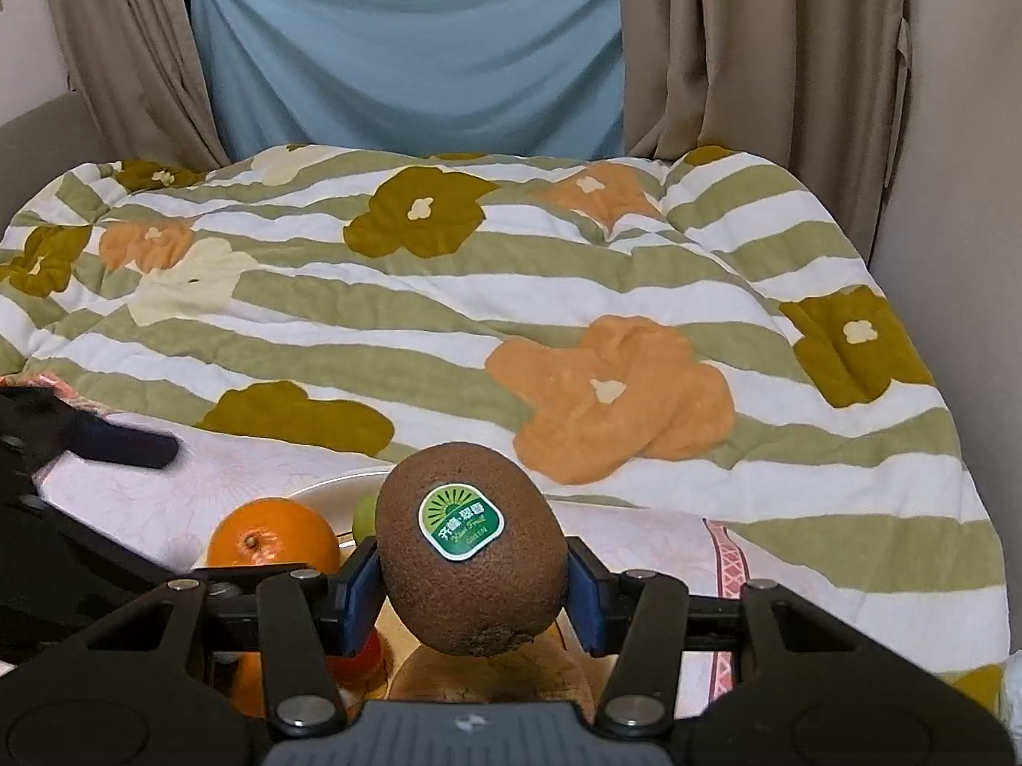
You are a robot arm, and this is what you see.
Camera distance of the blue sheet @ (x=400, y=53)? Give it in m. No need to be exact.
~1.19 metres.
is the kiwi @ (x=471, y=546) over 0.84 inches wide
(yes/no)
Yes.
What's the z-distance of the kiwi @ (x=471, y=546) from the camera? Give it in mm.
~118 millimetres.
